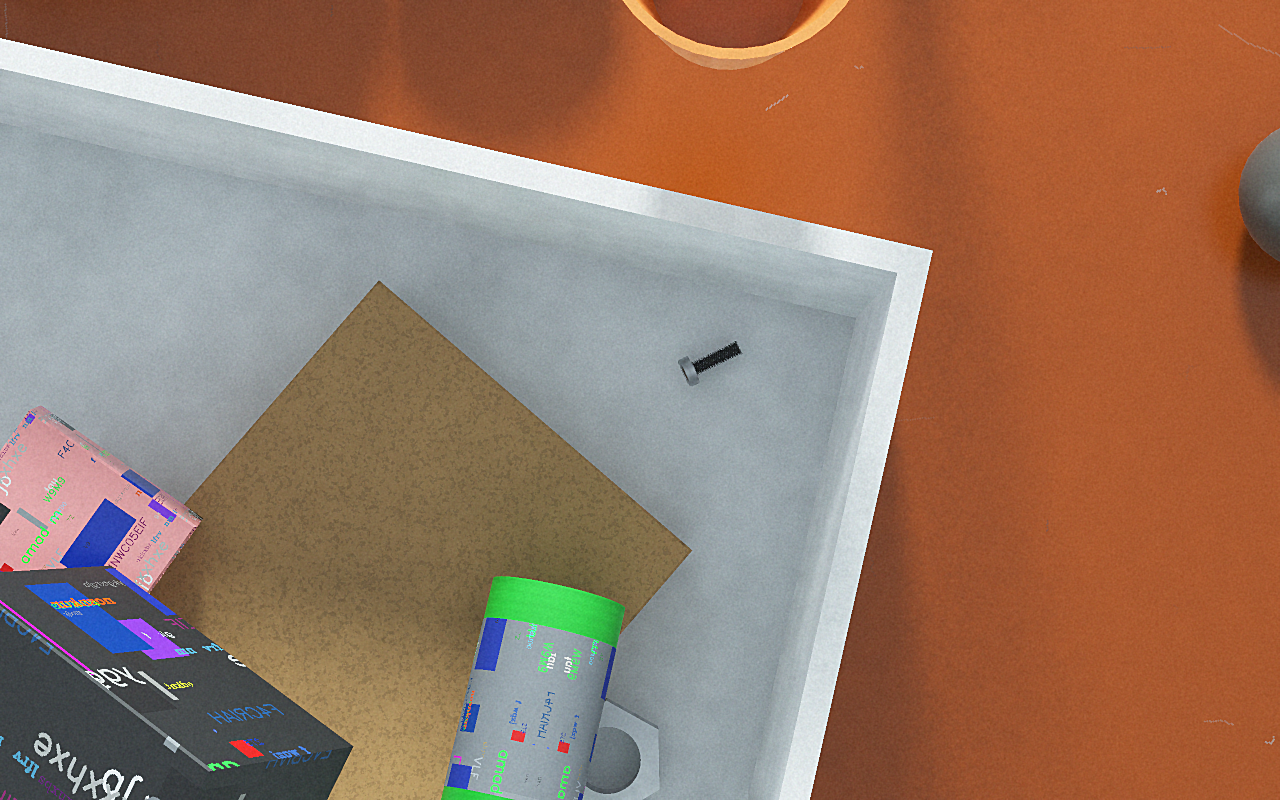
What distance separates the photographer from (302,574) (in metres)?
0.983

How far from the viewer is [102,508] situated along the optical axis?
95.0cm

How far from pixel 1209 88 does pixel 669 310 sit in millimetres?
226

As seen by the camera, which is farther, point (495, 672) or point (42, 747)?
point (495, 672)

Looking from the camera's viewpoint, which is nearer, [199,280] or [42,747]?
[42,747]

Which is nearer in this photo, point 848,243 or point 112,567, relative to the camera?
point 848,243

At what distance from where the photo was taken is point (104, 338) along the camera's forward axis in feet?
3.386

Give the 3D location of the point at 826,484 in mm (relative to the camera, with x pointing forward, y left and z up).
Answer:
(981, -68, -31)

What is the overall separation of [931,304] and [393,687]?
0.253m

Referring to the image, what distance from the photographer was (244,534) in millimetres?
984

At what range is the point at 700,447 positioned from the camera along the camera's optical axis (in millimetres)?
1029

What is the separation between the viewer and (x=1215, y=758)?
1026 mm

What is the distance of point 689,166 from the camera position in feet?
3.407

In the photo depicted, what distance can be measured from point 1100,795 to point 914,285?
26.1cm

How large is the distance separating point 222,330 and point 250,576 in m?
0.105

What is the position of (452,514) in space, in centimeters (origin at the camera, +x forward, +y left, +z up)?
(98.4, 6.9, -4.2)

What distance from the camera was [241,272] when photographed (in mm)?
1033

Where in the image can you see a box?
(396, 540)
